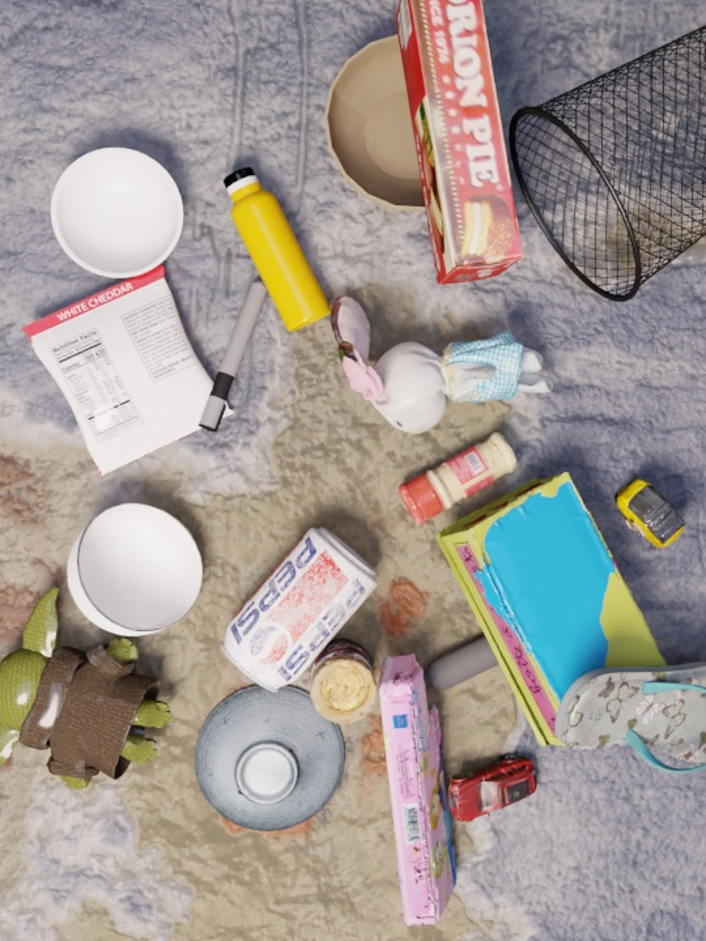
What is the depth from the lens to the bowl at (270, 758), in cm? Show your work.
Edge pixels: (195, 758), (345, 758)
Physical size parallel to the image plane: about 13.4 cm
Apparent size = 345 - 195 = 150 px
Focal length: about 1200 px
Depth = focal length * physical size / apparent size = 1200 * 13.4 / 150 = 107.2 cm
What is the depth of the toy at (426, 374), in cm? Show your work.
Edge pixels: (337, 344), (549, 391)
Physical size parallel to the image plane: about 19.5 cm
Apparent size = sqrt((549 - 337)^2 + (391 - 344)^2) = 217 px
Depth = focal length * physical size / apparent size = 1200 * 19.5 / 217 = 107.8 cm
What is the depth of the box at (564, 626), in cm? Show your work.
Edge pixels: (452, 524), (563, 744)
Physical size parallel to the image plane: about 22.0 cm
Apparent size = sqrt((563 - 452)^2 + (744 - 524)^2) = 246 px
Depth = focal length * physical size / apparent size = 1200 * 22.0 / 246 = 107.3 cm
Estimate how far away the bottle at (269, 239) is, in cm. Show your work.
Edge pixels: (234, 170), (311, 324)
Physical size parallel to the image plane: about 15.2 cm
Apparent size = sqrt((311 - 234)^2 + (324 - 170)^2) = 172 px
Depth = focal length * physical size / apparent size = 1200 * 15.2 / 172 = 106.0 cm
